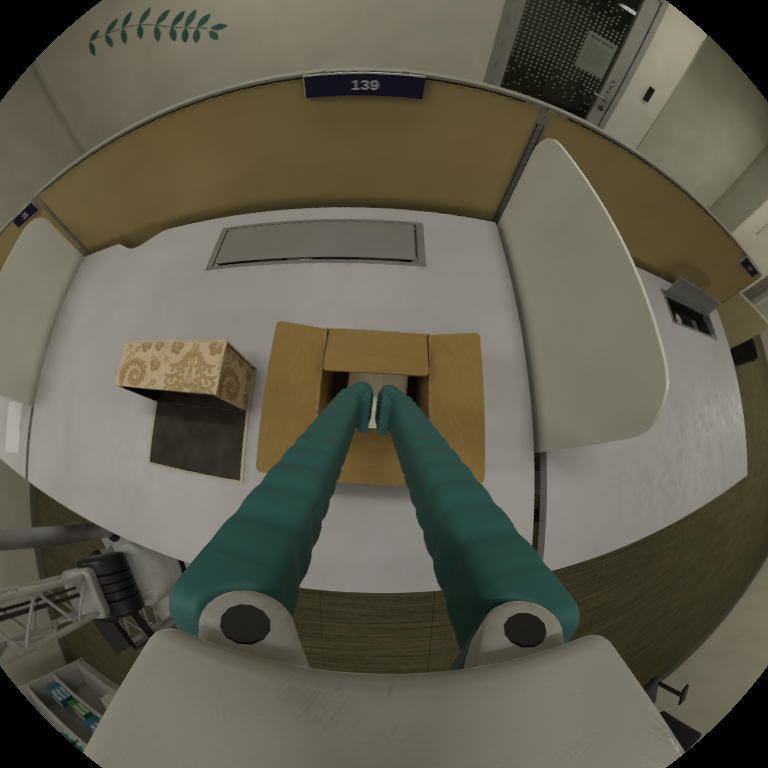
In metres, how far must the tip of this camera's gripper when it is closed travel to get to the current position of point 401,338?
0.13

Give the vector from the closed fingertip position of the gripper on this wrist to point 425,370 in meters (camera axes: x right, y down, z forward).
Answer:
(0.064, -0.042, 0.066)

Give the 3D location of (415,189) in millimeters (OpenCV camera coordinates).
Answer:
(76, -470, 582)

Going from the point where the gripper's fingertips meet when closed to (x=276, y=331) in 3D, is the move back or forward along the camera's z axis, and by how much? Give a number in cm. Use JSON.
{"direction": "forward", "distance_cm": 5.9}

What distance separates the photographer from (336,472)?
0.15m

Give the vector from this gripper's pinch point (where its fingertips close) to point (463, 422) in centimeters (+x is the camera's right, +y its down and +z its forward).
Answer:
(11.0, 2.4, 4.7)

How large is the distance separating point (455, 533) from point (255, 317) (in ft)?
1.78

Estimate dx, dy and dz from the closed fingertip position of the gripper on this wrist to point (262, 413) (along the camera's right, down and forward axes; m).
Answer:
(-0.139, 0.012, 0.029)

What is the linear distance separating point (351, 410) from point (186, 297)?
1.848 feet

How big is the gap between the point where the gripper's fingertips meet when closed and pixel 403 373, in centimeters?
8.0

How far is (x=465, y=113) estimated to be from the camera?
1.207 ft

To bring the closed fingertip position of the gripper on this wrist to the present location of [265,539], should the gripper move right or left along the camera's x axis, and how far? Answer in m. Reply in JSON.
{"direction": "left", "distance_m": 0.021}

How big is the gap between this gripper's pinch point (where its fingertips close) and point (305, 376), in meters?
0.12

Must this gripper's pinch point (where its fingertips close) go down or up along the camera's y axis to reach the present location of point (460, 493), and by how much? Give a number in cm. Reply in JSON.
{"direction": "down", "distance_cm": 1.8}

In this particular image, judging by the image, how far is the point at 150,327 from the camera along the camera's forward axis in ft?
1.64

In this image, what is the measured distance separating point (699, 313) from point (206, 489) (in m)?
1.79

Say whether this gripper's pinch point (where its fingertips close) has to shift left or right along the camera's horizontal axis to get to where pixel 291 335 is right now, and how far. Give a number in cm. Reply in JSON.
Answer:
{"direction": "left", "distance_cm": 11.4}

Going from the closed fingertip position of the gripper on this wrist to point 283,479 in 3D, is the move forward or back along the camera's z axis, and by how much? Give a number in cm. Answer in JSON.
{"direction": "back", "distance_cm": 20.4}

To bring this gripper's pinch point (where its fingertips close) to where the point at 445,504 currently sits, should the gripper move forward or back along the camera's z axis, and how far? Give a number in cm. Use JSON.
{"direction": "back", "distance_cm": 20.2}

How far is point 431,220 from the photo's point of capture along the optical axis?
608 millimetres
